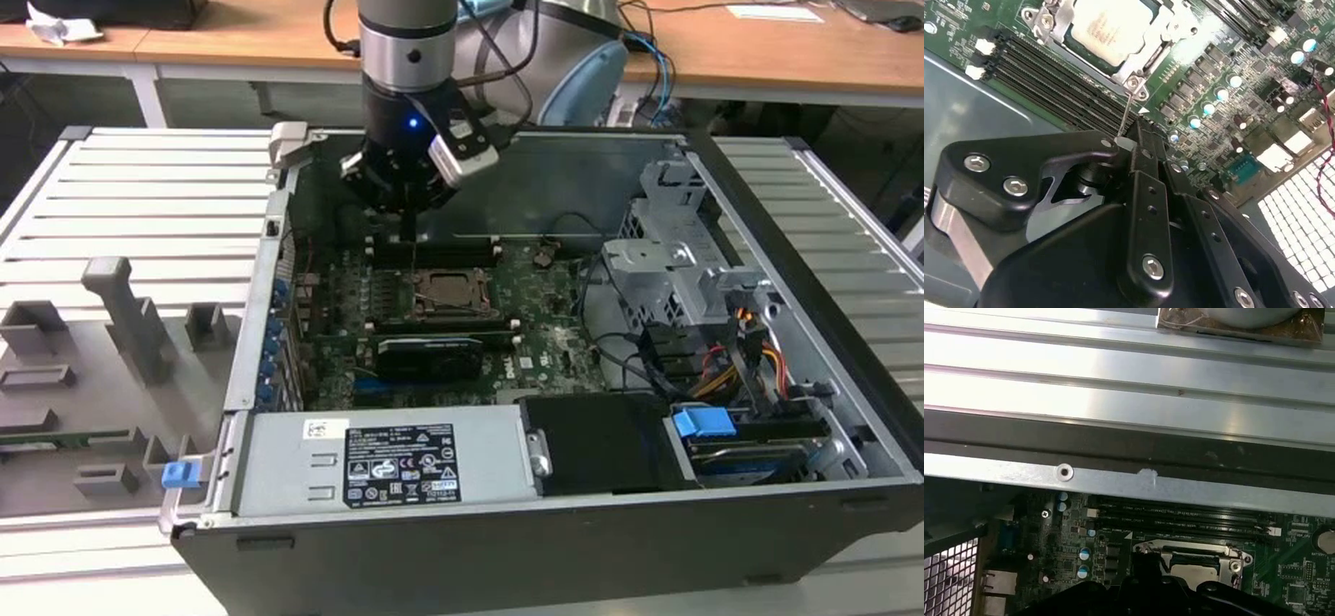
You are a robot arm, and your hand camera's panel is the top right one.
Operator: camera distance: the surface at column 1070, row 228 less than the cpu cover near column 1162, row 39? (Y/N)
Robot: Y
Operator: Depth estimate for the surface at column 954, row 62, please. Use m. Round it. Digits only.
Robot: 0.19
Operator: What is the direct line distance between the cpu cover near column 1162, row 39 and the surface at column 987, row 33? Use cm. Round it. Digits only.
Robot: 11
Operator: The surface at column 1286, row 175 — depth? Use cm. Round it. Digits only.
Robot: 20
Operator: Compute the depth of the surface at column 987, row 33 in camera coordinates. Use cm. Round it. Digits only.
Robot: 17
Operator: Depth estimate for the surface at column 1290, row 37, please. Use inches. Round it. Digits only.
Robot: 7
